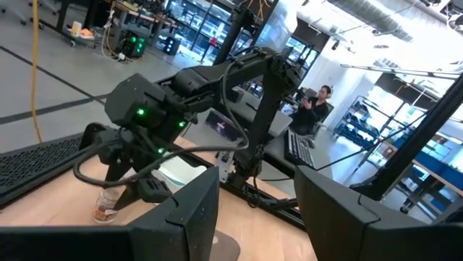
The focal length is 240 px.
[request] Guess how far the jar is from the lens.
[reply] 41 cm
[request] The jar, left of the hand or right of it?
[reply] Left
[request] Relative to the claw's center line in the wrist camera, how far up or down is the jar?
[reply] Down by 22 cm
